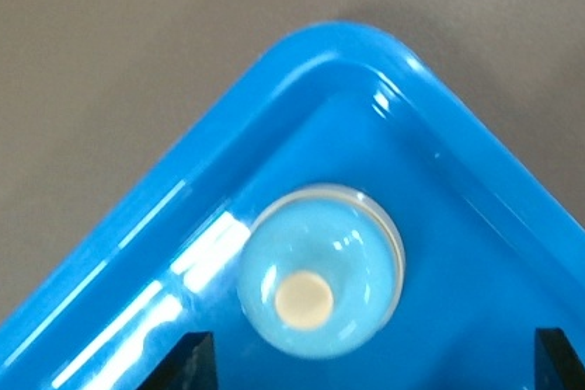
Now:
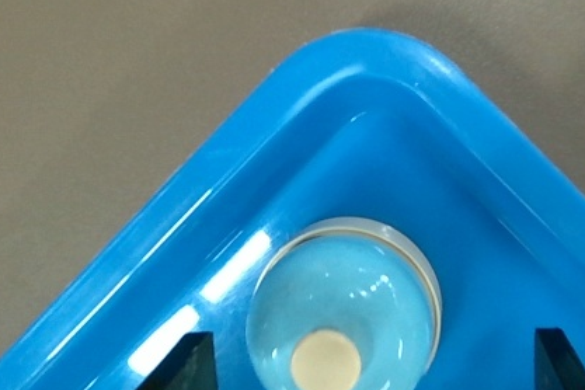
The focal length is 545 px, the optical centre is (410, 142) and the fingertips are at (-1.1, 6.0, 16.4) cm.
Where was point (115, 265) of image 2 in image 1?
[120, 226]
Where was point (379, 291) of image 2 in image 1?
[351, 244]
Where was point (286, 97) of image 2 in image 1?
[272, 79]
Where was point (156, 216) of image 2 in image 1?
[157, 182]
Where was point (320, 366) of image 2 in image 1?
[299, 301]
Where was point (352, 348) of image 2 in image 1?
[327, 288]
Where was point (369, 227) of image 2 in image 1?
[345, 192]
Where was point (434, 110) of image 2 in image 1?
[398, 93]
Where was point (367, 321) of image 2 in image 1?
[340, 268]
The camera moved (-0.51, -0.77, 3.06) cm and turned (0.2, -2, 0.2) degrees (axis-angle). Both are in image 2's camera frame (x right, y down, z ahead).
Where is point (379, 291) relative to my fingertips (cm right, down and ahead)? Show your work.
Match in image 1: (351, 244)
Lens distortion: small
Corrected for the turn = (351, 244) rotated by (-0.2, 2, -0.2) degrees = (371, 246)
Shift in y = 246 − 291 = -45 px
Pixels from centre = 246 − 142 = 104 px
Depth = (focal length × move down − pixels from centre × move ahead) ÷ shift = (545 × (-0.77) − 104 × 3.06) ÷ (-45) = (-419.65 − 318.24) ÷ (-45) = -737.89 ÷ (-45) = 16.4 cm
Right of the camera = (x − centre x) × depth ÷ focal length = (379 − 410) × 16.4 ÷ 545 = -0.9 cm
Down from the camera = (y − centre y) × depth ÷ focal length = (291 − 142) × 16.4 ÷ 545 = 4.5 cm
From the fingertips = (right, down, depth) − fingertips = (-0.9, 4.5, 16.4) − (-1.1, 6.0, 16.4) = (0.2, -1.5, 0.0) cm
Between the fingers? maybe
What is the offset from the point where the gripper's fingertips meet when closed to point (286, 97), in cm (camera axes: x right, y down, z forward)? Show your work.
Match in image 1: (272, 79)
Lens distortion: small
Corrected for the turn = (272, 79) rotated by (-0.2, 2, -0.2) degrees = (292, 82)
Shift in y = 82 − 97 = -15 px
Pixels from centre = 82 − 142 = -60 px
Depth = (focal length × move down − pixels from centre × move ahead) ÷ shift = (545 × (-0.77) − (-60) × 3.06) ÷ (-15) = (-419.65 − (-183.6)) ÷ (-15) = -236.05 ÷ (-15) = 15.7 cm
Right of the camera = (x − centre x) × depth ÷ focal length = (286 − 410) × 15.7 ÷ 545 = -3.6 cm
Down from the camera = (y − centre y) × depth ÷ focal length = (97 − 142) × 15.7 ÷ 545 = -1.3 cm
From the fingertips = (right, down, depth) − fingertips = (-3.6, -1.3, 15.7) − (-1.1, 6.0, 16.4) = (-2.5, -7.3, -0.7) cm
Between the fingers? no
